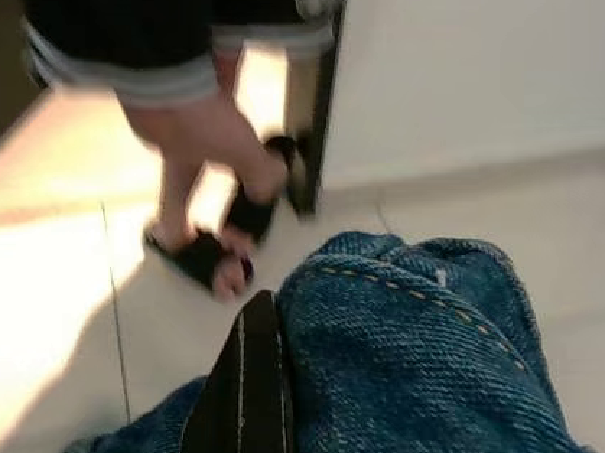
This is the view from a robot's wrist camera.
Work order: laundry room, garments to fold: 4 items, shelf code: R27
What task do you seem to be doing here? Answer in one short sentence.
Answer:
I seem to be handling or carrying a piece of denim clothing.
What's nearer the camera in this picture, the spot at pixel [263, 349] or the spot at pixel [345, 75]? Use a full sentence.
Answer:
Between the spot at pixel [263, 349] and the spot at pixel [345, 75], the one closer to the camera is the spot at pixel [263, 349].
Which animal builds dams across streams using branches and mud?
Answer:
The beaver
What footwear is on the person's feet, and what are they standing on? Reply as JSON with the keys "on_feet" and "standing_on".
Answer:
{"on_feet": "black open-toed sandals", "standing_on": "pale tiled floor"}
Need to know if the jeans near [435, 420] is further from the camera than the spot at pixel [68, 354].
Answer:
no
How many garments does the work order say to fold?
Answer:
4 items
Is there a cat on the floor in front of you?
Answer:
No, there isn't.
